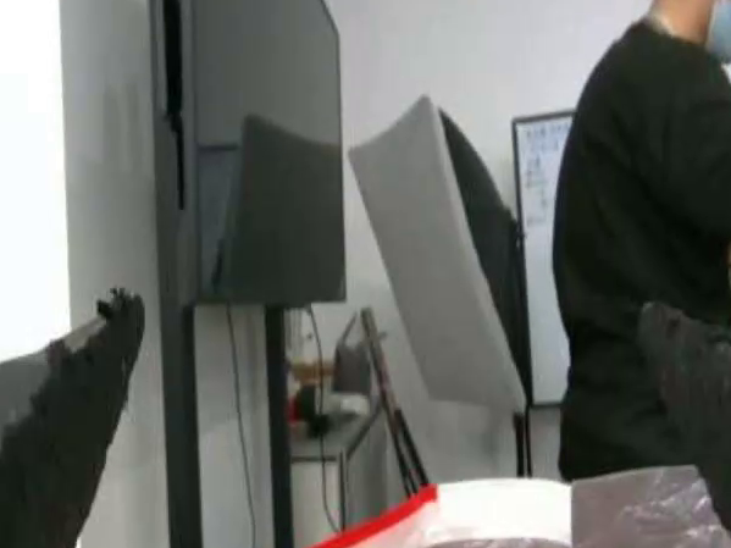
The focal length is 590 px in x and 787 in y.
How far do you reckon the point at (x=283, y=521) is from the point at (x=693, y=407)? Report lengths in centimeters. ~138.9 centimeters.
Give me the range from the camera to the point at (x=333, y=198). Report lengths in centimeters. ~150.2 centimeters.
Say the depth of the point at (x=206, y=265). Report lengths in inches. ~28.9 inches.
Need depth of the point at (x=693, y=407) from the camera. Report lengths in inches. ~4.3 inches.
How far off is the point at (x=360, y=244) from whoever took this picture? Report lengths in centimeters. ~294.4 centimeters.
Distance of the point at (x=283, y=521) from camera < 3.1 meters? Yes.
